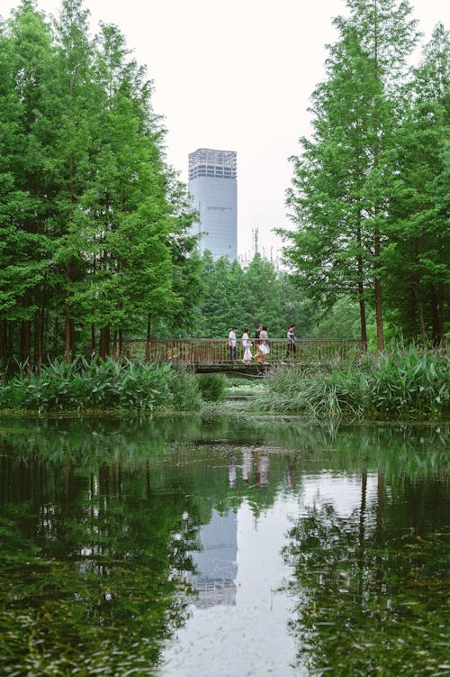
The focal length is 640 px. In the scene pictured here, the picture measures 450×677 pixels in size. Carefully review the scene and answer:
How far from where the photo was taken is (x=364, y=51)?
85.2ft

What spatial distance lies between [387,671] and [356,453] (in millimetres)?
6296

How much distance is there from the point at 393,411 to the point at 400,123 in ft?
53.6

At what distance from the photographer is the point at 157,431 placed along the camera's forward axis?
11.7 meters

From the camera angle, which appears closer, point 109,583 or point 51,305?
point 109,583

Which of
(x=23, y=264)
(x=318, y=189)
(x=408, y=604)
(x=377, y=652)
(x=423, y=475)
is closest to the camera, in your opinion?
(x=377, y=652)

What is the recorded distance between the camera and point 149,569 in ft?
12.0

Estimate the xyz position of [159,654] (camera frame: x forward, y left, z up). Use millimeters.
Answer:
(2578, 262, -1267)

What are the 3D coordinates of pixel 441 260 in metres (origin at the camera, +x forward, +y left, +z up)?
(24.05, -8.12, 2.94)

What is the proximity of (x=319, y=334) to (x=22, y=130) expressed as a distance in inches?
1897

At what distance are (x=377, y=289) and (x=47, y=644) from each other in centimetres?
2336

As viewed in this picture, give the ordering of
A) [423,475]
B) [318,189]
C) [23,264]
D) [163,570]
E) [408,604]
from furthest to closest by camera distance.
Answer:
[318,189], [23,264], [423,475], [163,570], [408,604]

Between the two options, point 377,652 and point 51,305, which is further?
point 51,305

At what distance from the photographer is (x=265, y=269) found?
63.7 m

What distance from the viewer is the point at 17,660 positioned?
8.17ft

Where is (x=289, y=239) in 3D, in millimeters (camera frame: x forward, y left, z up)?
(25750, -2585, 3976)

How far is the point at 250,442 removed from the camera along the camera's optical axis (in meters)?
10.1

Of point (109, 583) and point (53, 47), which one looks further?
point (53, 47)

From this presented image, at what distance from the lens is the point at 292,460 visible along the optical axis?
26.6ft

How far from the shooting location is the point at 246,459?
8.20 metres

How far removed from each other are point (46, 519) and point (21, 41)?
2150 cm

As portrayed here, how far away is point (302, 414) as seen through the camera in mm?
15148

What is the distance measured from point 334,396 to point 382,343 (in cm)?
1041
